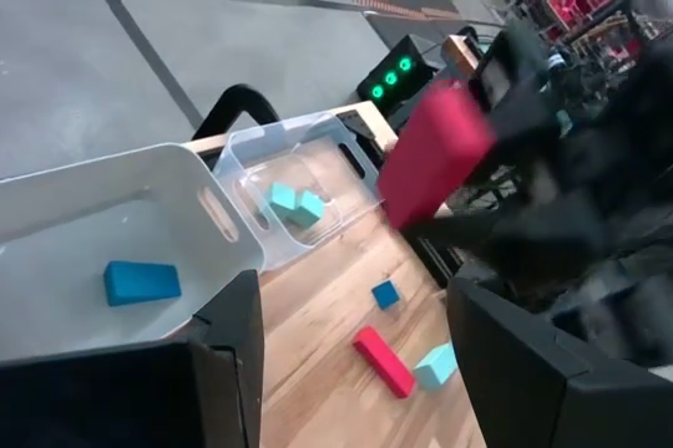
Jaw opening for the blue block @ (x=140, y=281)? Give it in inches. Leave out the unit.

1.3

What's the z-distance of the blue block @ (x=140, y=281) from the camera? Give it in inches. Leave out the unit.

13.1

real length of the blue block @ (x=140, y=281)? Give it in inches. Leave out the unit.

2.3

